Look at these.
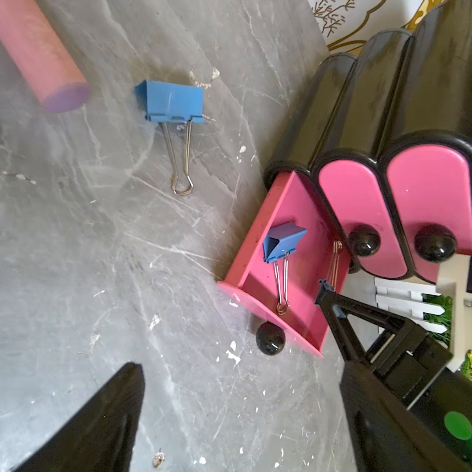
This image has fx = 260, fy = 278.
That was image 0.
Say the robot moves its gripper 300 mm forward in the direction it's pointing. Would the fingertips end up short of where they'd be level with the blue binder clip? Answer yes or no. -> No.
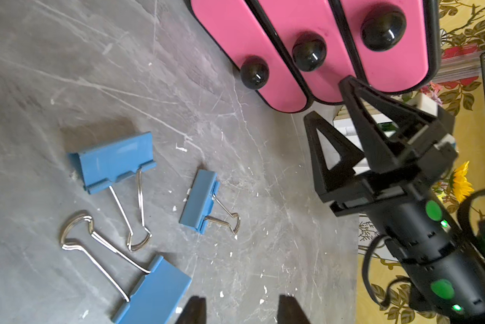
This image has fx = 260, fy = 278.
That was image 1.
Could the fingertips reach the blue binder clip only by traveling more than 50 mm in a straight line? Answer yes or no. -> Yes.
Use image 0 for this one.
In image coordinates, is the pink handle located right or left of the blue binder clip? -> left
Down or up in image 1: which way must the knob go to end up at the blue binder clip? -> down
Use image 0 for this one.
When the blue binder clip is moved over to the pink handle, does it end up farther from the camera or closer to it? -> closer
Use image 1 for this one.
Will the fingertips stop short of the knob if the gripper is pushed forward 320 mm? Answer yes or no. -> No.
